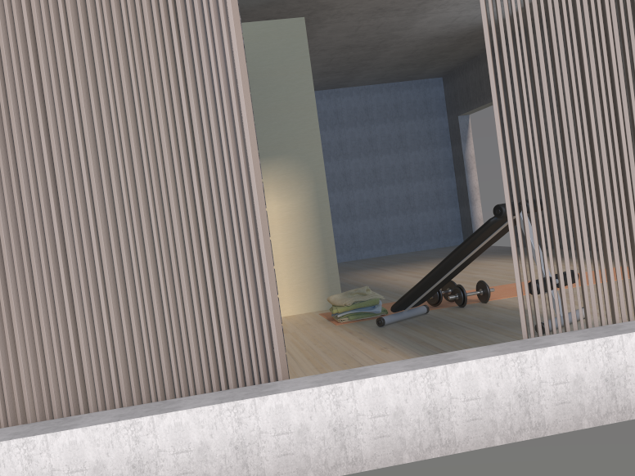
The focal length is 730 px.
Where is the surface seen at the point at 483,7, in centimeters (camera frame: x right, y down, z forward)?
(62, -87, 274)

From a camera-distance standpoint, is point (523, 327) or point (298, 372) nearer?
point (523, 327)

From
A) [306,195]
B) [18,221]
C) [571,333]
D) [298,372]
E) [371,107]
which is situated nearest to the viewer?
[18,221]

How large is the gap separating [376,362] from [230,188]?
66.6 inches

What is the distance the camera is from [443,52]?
9879 mm

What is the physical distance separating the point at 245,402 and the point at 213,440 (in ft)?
0.52

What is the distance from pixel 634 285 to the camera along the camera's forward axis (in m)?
2.86

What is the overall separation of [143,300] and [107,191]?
40cm

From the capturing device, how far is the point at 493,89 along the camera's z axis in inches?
108

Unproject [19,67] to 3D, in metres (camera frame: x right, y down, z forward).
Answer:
(-1.02, -0.58, 2.46)

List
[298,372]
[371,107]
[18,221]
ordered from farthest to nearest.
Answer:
[371,107], [298,372], [18,221]

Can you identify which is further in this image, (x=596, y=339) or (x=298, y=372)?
(x=298, y=372)

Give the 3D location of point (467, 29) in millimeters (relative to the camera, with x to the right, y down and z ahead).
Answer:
(1783, -2485, 8647)

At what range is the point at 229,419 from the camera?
2.38 meters

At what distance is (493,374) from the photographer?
254cm

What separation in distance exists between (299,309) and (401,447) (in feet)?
12.3

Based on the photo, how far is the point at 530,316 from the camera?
2789 mm

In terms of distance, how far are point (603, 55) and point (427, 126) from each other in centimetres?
914

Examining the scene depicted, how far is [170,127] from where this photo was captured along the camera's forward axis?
2.54 meters

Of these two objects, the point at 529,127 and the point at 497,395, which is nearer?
the point at 497,395

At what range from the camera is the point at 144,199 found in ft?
8.34

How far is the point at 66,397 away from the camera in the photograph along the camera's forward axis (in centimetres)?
250

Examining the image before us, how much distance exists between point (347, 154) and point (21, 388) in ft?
31.1
